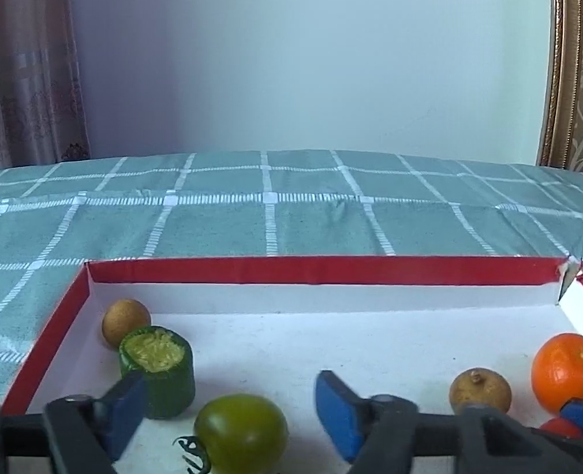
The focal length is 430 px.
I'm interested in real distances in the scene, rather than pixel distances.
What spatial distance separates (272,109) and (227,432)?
0.988 metres

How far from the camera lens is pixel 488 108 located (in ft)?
3.089

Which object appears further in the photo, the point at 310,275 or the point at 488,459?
the point at 310,275

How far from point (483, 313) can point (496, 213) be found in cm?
18.8

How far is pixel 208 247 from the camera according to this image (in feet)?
1.027

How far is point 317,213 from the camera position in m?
0.372

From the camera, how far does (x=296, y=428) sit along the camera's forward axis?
0.171 meters

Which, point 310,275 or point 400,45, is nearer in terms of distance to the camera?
point 310,275

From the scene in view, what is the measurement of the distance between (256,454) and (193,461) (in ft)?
0.092

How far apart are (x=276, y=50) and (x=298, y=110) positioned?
15.9 centimetres

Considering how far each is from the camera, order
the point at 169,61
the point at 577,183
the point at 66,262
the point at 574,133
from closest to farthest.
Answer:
the point at 66,262, the point at 577,183, the point at 574,133, the point at 169,61

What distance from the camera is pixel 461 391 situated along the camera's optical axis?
17.0cm

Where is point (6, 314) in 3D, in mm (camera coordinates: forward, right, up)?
(225, -178, -46)

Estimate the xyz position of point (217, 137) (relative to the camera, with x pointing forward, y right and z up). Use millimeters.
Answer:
(1099, -188, 264)

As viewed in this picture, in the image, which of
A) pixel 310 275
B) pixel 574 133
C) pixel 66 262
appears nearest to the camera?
pixel 310 275

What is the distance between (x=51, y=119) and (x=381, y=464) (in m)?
1.222

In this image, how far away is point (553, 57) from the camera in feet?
2.463

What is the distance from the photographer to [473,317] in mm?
244

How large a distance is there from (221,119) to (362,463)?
3.547ft

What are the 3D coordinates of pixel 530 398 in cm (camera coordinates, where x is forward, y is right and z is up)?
(18.8, 12.7, -7.9)

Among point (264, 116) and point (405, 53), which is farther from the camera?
point (264, 116)

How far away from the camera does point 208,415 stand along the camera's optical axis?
139mm

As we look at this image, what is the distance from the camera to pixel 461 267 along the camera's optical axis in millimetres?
246
